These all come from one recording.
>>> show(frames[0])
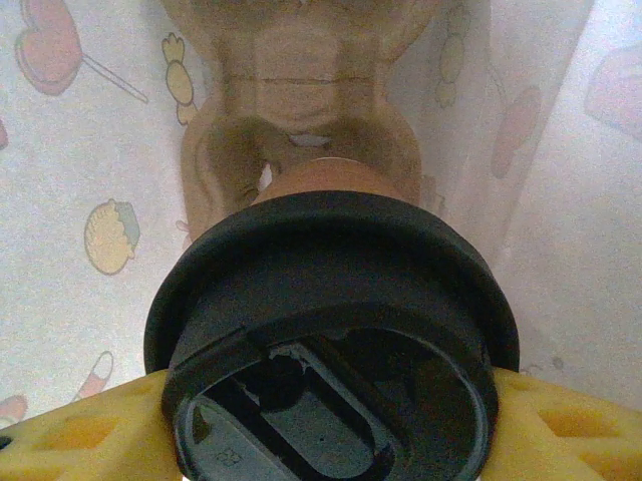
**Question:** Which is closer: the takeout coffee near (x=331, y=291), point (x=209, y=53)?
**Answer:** takeout coffee near (x=331, y=291)

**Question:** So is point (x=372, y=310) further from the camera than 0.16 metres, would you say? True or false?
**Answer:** false

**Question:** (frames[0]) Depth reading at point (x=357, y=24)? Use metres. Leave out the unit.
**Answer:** 0.136

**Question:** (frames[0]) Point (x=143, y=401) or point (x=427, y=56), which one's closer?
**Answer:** point (x=143, y=401)

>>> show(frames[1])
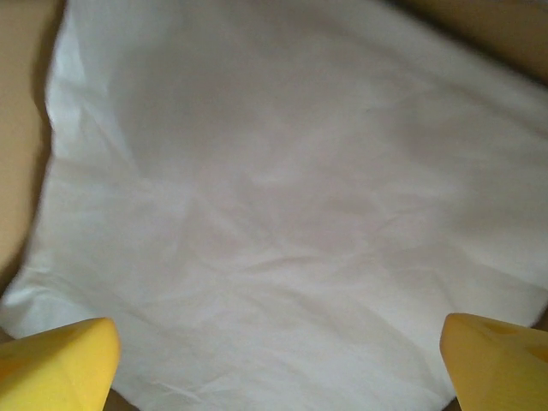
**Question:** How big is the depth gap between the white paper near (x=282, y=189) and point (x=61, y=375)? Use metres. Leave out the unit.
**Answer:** 0.052

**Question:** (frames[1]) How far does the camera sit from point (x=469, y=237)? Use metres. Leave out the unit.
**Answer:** 0.110

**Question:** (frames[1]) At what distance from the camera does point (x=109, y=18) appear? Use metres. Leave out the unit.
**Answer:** 0.125

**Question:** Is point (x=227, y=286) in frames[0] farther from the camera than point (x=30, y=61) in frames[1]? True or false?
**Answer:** false

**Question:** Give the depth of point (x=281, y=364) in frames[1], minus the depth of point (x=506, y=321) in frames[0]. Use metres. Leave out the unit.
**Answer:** 0.063

